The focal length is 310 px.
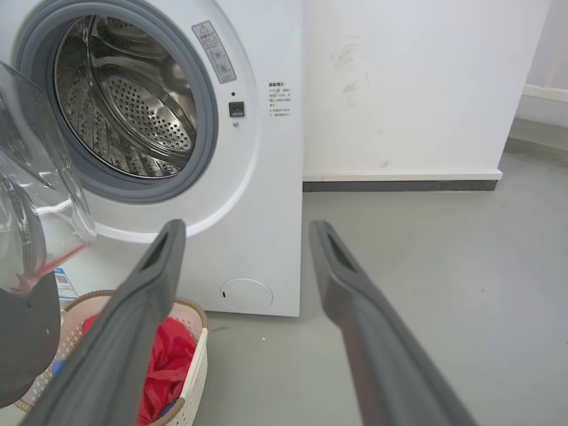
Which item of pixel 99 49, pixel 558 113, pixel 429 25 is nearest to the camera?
pixel 99 49

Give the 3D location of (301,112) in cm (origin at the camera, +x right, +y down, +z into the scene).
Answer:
(2.3, -13.9, 43.9)

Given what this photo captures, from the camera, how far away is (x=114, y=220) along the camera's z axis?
1.904 feet

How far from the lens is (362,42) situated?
3.001 ft

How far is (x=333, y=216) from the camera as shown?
107.0 cm

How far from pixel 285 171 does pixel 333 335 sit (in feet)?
1.310

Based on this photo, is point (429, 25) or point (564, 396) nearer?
point (564, 396)

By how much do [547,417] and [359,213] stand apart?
2.138ft

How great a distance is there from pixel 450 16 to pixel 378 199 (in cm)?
56.2

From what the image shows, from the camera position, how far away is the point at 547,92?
55.32 inches

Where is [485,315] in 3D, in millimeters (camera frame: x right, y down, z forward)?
(439, 225, 739)

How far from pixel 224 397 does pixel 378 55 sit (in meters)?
0.957

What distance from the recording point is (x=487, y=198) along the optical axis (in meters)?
1.122

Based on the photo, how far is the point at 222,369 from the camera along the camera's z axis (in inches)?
24.42

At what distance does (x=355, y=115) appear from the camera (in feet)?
3.387

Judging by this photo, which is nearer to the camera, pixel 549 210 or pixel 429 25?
pixel 429 25

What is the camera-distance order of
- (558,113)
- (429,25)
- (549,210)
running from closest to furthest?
(429,25), (549,210), (558,113)

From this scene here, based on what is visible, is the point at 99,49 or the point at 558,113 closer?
the point at 99,49

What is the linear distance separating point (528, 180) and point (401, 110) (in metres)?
0.577

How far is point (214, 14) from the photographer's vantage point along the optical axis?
0.384m

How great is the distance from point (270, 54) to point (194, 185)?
9.77 inches

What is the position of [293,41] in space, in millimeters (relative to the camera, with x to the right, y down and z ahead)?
(11, -212, 388)

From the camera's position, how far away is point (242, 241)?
57.5 centimetres
